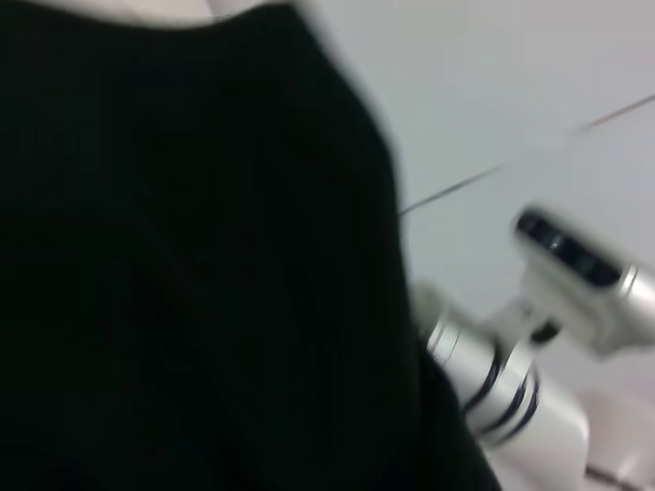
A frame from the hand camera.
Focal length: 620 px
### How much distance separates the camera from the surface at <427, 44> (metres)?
0.699 metres

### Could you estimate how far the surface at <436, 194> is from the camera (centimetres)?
70.4 centimetres

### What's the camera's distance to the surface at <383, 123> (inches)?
28.1 inches

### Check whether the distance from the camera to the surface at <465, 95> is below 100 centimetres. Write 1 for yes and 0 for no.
1

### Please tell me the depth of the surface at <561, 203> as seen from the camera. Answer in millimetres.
674 millimetres

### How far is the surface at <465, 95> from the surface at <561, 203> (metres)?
0.157 metres

